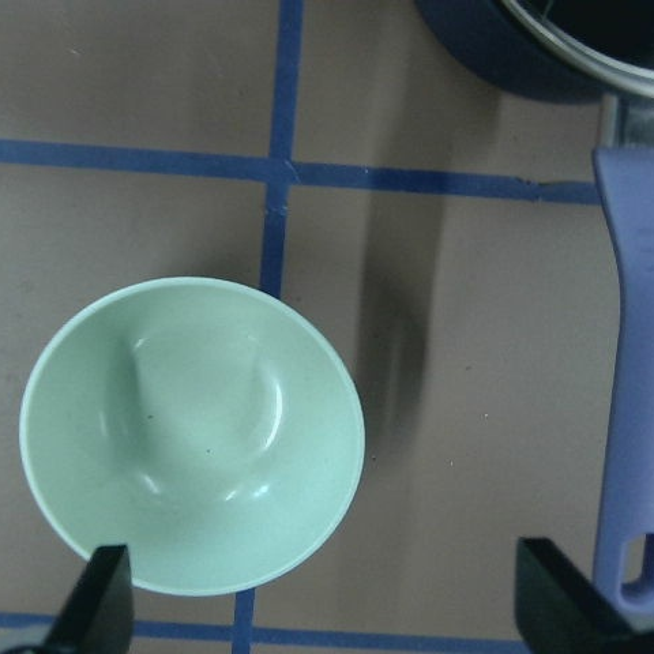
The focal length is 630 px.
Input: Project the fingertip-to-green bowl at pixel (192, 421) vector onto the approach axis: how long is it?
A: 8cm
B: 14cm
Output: B
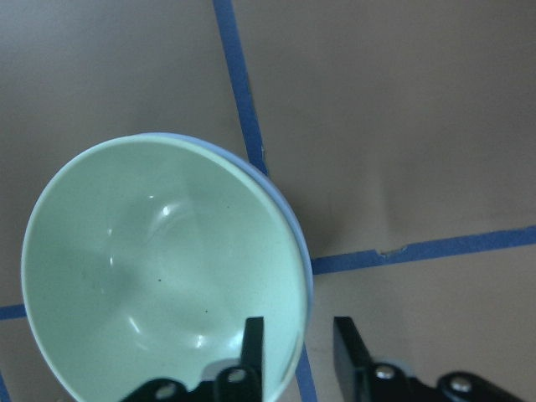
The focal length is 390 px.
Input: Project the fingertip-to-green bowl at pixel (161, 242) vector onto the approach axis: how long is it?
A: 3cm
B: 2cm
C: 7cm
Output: C
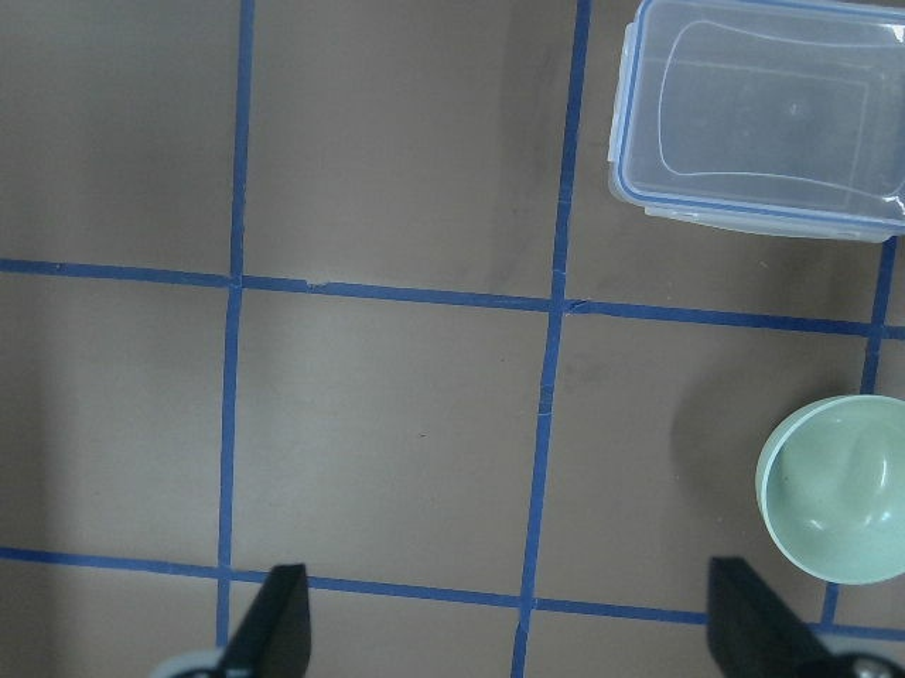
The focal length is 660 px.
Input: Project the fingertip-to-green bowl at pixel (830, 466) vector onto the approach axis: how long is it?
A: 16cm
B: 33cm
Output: B
